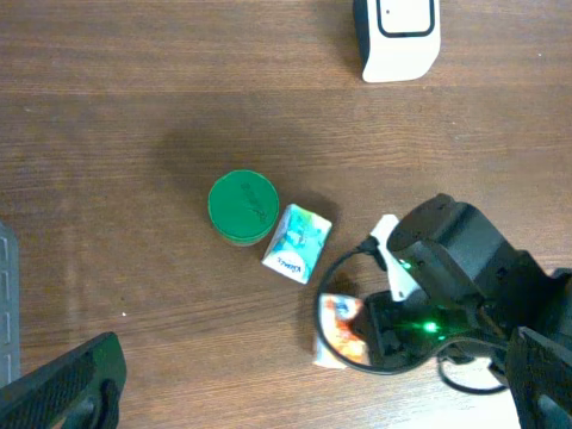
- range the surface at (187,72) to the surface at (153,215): 17 cm
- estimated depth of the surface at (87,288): 42 cm
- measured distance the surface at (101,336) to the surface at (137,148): 39 cm
